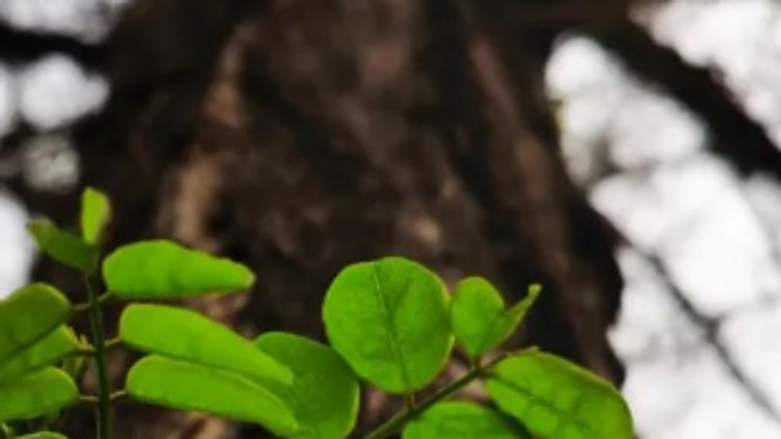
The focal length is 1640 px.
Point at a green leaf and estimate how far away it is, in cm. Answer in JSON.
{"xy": [198, 342], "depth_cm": 23.5}
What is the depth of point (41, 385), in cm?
23.3
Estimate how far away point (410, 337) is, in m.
0.257
